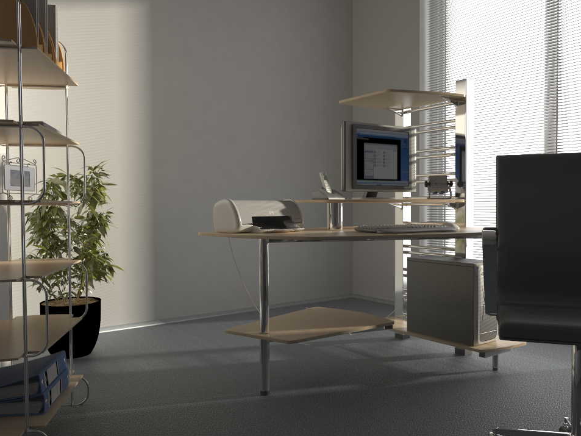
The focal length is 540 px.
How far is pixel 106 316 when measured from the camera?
147 inches

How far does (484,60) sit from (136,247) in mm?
2887

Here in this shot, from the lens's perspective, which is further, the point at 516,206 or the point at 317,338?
the point at 317,338

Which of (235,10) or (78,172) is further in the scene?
(235,10)

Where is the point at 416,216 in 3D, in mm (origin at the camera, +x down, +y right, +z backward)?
(-15, 1034, -4443)

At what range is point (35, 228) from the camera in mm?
2884

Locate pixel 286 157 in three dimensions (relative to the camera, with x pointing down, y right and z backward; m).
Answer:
(-0.52, -0.04, -4.60)

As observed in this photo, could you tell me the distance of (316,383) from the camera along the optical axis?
2606mm

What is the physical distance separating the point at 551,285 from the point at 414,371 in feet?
3.55

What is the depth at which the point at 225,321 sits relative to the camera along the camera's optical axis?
159 inches

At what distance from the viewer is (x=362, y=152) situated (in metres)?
2.93

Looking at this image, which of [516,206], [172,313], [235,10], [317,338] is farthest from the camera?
[235,10]

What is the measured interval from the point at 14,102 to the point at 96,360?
168 cm

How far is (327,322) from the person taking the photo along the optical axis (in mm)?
2669

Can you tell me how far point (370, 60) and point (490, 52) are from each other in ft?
3.64

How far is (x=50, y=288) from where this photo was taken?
2952 millimetres

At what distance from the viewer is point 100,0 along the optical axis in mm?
3685

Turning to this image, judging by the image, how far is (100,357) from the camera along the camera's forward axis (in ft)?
10.1

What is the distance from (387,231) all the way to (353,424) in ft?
2.71

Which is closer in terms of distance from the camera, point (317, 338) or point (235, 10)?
point (317, 338)

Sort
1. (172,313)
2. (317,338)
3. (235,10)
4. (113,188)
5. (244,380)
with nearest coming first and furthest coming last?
(317,338) → (244,380) → (113,188) → (172,313) → (235,10)

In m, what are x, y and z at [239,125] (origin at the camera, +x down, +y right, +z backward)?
(-0.74, -0.40, -4.33)

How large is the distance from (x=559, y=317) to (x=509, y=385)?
1.22 m
